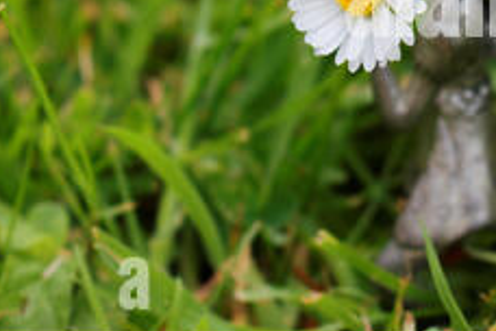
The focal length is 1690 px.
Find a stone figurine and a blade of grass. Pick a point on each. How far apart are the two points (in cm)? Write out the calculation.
Stone figurine: pixel (464, 75), depth ≈ 25.2 cm
Blade of grass: pixel (177, 188), depth ≈ 25.6 cm
Offset in the image plane ≈ 4.7 cm
Depth offset = 25.6 - 25.2 = 0.4 cm
Straight-line distance = sqrt(offset in the image plane^2 + depth offset^2) = sqrt(4.7^2 + 0.4^2) = 4.7 cm
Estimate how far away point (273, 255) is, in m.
0.27
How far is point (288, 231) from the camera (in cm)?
26.9
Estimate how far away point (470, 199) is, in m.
0.25
